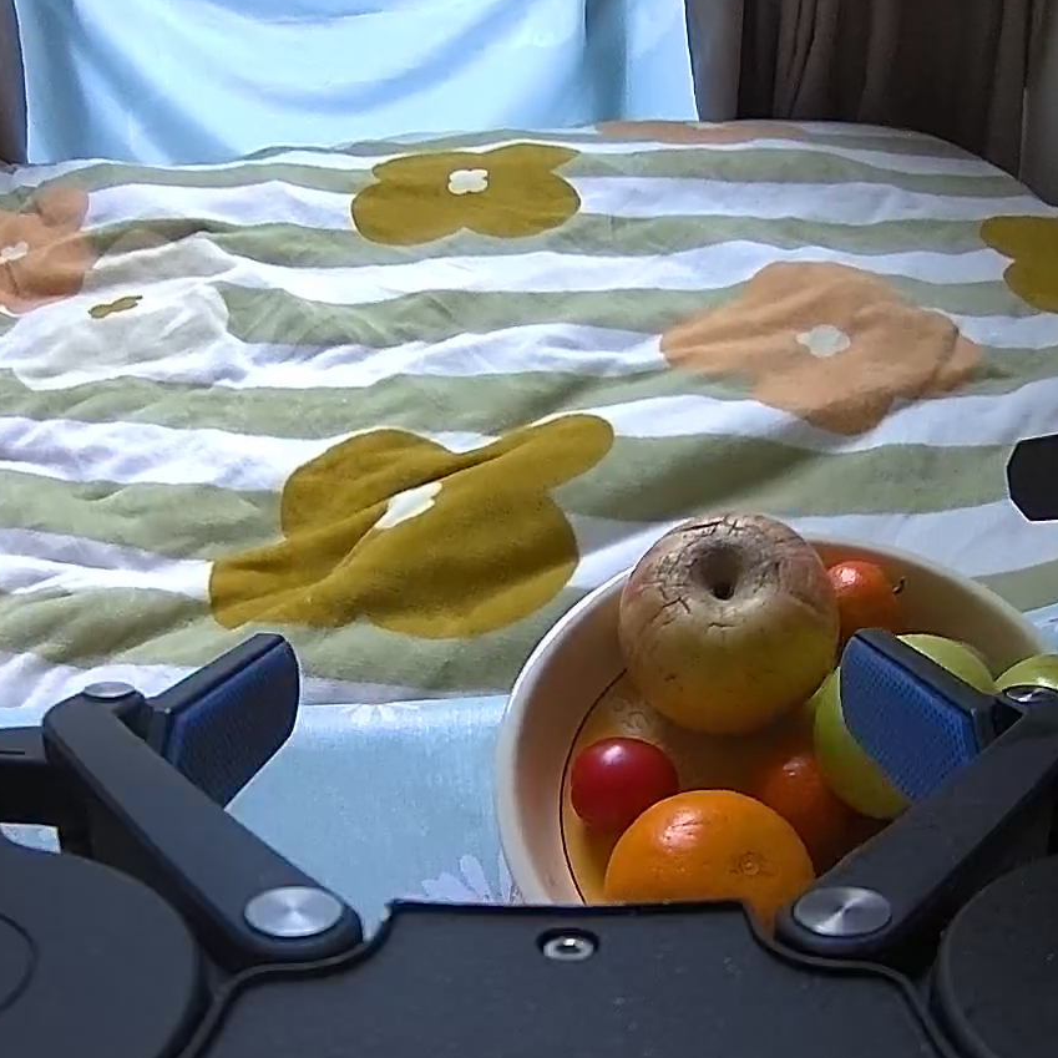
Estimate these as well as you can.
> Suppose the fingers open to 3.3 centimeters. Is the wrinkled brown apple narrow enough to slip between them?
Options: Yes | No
No
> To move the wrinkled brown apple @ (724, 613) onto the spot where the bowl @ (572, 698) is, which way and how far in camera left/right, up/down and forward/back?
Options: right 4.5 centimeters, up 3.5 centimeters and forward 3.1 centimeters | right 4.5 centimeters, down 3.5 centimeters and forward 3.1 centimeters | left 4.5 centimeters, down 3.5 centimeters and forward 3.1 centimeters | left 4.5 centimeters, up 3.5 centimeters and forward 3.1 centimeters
left 4.5 centimeters, down 3.5 centimeters and forward 3.1 centimeters
